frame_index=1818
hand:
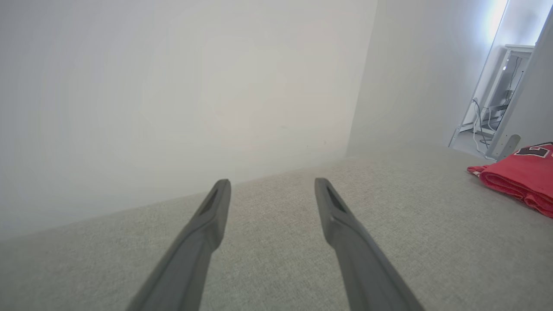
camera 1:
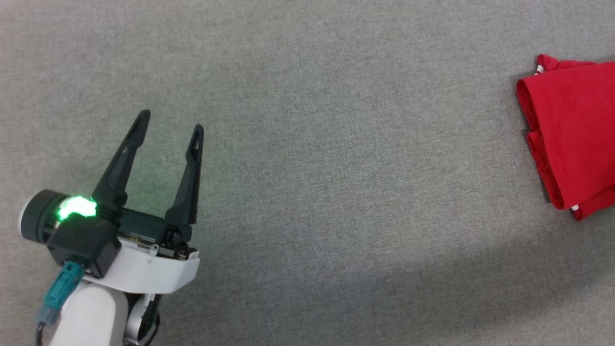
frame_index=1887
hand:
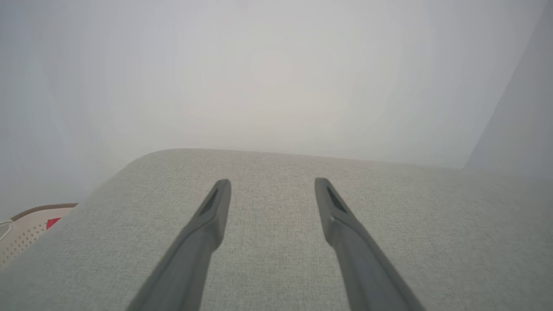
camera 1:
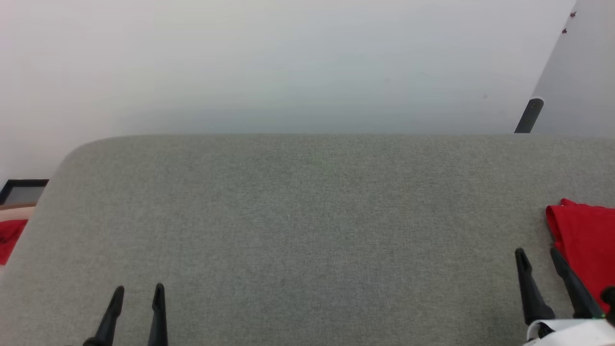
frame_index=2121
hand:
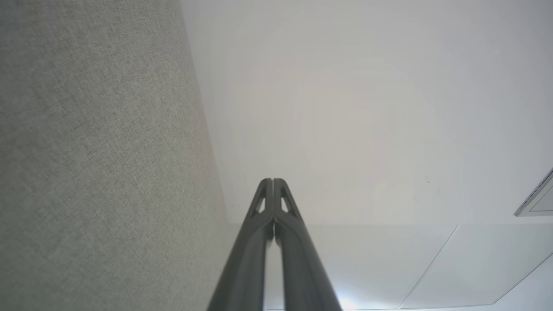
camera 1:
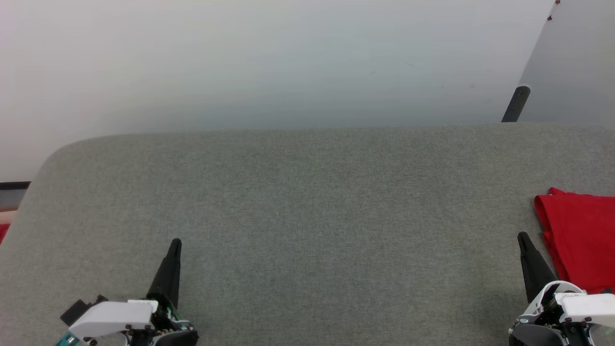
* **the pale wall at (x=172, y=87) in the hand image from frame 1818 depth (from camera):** 39.1cm
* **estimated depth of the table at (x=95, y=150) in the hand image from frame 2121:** 14.4cm
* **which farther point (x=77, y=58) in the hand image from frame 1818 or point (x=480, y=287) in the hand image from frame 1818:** Point (x=77, y=58) in the hand image from frame 1818
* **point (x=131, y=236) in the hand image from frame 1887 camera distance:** 26.3cm
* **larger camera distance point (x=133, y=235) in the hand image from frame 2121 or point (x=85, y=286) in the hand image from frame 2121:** Point (x=133, y=235) in the hand image from frame 2121
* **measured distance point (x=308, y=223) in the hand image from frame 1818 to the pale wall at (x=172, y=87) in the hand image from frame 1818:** 34.0cm
